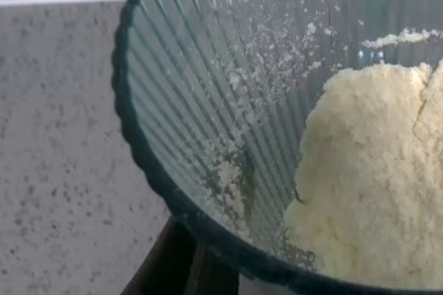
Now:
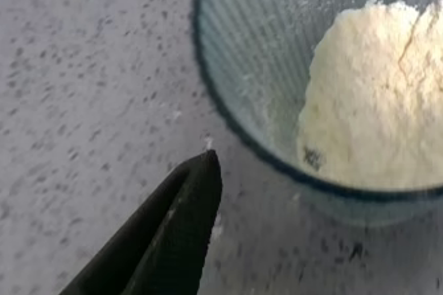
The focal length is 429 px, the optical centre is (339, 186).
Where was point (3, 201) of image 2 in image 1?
out of view
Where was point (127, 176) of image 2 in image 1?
out of view
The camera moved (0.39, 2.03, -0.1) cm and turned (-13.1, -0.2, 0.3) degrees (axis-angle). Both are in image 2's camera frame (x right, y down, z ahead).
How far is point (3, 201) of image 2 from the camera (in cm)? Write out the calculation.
Same point in image 1: out of view, so can't triangulate
Estimated depth ≈ 19.5 cm
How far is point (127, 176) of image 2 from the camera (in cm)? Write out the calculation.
Same point in image 1: out of view, so can't triangulate
Estimated depth ≈ 19.6 cm
